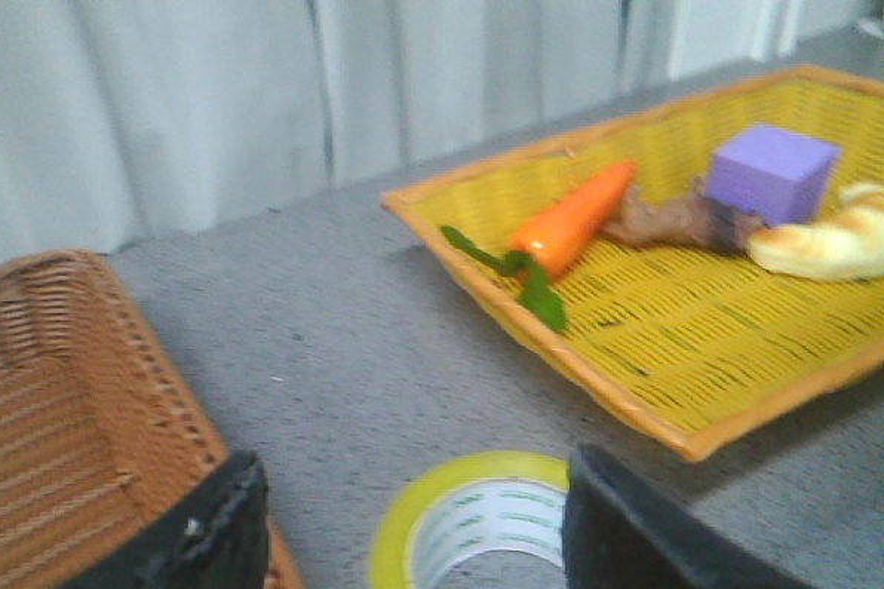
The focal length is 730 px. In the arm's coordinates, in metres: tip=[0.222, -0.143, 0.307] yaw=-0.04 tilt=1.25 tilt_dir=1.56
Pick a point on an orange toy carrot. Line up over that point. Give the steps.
Orange toy carrot: pixel (552, 236)
Spot straight below the gripper: below the picture
Error right in the picture ≈ 0.087 m
Error up in the picture ≈ 0.342 m
Picture right, in the arm's axes = (cos(yaw), sin(yaw)) = (cos(-0.04), sin(-0.04)) = (0.999, -0.040)
Picture up, in the arm's axes = (-sin(yaw), cos(yaw)) = (0.040, 0.999)
Move = error right × picture right + error up × picture up = 0.087 × (0.999, -0.040) + 0.342 × (0.040, 0.999) = (0.101, 0.338) m
Goal = tip + move = (0.222, -0.143) + (0.101, 0.338) = (0.323, 0.195) m
Distance to move = √(0.101² + 0.338²) = 0.353 m
Already lined up (within 0.02 m)? 0.353 ≥ 0.02, so no
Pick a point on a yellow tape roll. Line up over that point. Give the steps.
Yellow tape roll: pixel (479, 503)
Spot straight below the gripper: below the picture
Error right in the picture ≈ 0.024 m
Error up in the picture ≈ 0.138 m
Picture right, in the arm's axes = (cos(yaw), sin(yaw)) = (cos(-0.04), sin(-0.04)) = (0.999, -0.040)
Picture up, in the arm's axes = (-sin(yaw), cos(yaw)) = (0.040, 0.999)
Move = error right × picture right + error up × picture up = 0.024 × (0.999, -0.040) + 0.138 × (0.040, 0.999) = (0.029, 0.137) m
Goal = tip + move = (0.222, -0.143) + (0.029, 0.137) = (0.251, -0.006) m
Distance to move = √(0.029² + 0.137²) = 0.140 m
Already lined up (within 0.02 m)? 0.140 ≥ 0.02, so no
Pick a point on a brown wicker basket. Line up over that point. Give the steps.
Brown wicker basket: pixel (74, 433)
Spot straight below the gripper: below the picture
Error right in the picture ≈ -0.192 m
Error up in the picture ≈ 0.208 m
Picture right, in the arm's axes = (cos(yaw), sin(yaw)) = (cos(-0.04), sin(-0.04)) = (0.999, -0.040)
Picture up, in the arm's axes = (-sin(yaw), cos(yaw)) = (0.040, 0.999)
Move = error right × picture right + error up × picture up = -0.192 × (0.999, -0.040) + 0.208 × (0.040, 0.999) = (-0.183, 0.215) m
Goal = tip + move = (0.222, -0.143) + (-0.183, 0.215) = (0.039, 0.072) m
Distance to move = √((-0.183)² + 0.215²) = 0.282 m
Already lined up (within 0.02 m)? 0.282 ≥ 0.02, so no
